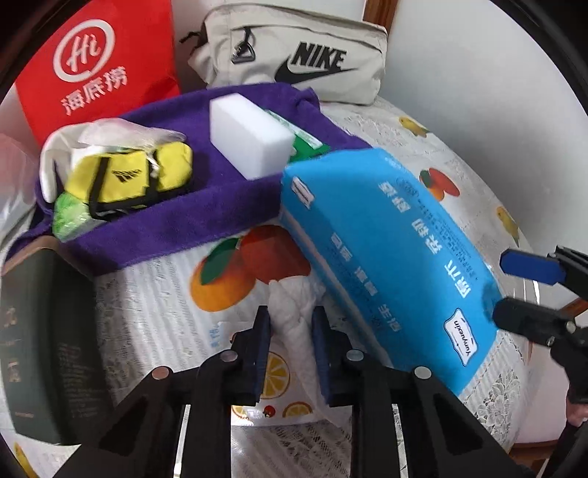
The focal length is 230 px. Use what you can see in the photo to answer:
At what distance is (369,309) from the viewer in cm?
10.7

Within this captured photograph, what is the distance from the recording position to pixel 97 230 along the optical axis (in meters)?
0.107

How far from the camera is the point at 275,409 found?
0.351ft

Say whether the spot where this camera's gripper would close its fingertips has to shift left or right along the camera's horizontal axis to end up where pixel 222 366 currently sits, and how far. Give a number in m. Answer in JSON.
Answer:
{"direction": "left", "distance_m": 0.024}

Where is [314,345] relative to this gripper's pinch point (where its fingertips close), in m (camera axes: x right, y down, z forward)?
(0.012, 0.009, -0.027)

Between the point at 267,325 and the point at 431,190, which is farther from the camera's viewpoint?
the point at 431,190

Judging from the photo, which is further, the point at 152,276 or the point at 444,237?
the point at 152,276

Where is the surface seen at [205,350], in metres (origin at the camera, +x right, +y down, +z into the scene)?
(-0.051, 0.057, 0.121)

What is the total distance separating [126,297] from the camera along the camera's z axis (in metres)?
0.127

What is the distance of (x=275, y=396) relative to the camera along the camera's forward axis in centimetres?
11.1

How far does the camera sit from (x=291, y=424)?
10.4cm

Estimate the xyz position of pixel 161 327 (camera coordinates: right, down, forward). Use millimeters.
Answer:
(-83, 46, 122)

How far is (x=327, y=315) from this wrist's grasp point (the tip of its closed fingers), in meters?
0.027

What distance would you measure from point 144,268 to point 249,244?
3.17 inches

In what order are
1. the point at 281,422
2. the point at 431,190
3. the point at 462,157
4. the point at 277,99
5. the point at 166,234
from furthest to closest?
the point at 462,157 > the point at 277,99 > the point at 431,190 > the point at 166,234 > the point at 281,422

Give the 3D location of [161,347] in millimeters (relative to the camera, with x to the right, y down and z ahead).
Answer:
(-80, 57, 116)

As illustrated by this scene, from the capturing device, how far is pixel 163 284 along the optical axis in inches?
5.36

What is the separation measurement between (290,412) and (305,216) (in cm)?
11.5

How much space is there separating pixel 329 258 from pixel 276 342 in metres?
0.058

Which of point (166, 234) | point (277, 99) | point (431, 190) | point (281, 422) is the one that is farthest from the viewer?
point (277, 99)

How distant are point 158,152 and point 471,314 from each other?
0.822 feet

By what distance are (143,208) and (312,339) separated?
0.137m

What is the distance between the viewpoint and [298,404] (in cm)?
10.9

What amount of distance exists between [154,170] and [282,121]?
0.154m

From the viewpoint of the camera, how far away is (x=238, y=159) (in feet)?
0.565

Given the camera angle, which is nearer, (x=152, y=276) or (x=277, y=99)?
(x=152, y=276)

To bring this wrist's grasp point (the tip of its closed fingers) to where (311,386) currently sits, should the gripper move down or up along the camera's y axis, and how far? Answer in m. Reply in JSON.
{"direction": "down", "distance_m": 0.037}
